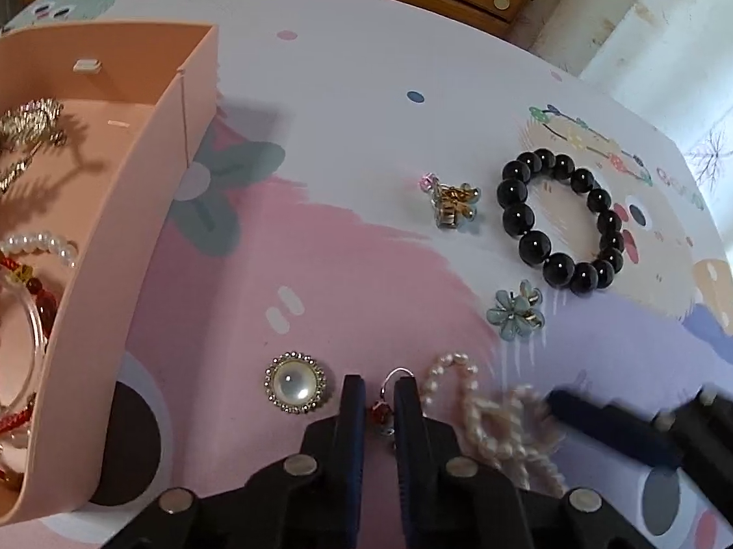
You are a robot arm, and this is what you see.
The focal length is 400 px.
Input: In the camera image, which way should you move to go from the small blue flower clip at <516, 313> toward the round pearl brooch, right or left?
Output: left
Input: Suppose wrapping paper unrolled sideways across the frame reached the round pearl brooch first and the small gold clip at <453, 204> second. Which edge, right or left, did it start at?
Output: left
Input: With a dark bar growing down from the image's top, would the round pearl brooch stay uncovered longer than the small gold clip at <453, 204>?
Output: yes
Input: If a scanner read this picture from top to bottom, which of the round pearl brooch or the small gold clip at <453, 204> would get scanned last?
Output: the round pearl brooch
